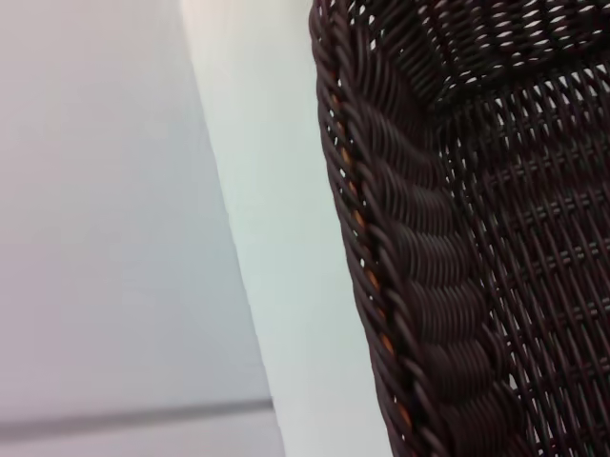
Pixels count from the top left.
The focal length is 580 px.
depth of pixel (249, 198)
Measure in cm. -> 46 cm
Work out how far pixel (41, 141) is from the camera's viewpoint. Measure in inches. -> 14 in
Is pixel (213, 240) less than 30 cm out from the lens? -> No
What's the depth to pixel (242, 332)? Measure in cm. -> 44 cm
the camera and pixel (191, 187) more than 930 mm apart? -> No
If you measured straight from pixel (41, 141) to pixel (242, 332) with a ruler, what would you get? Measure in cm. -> 19 cm
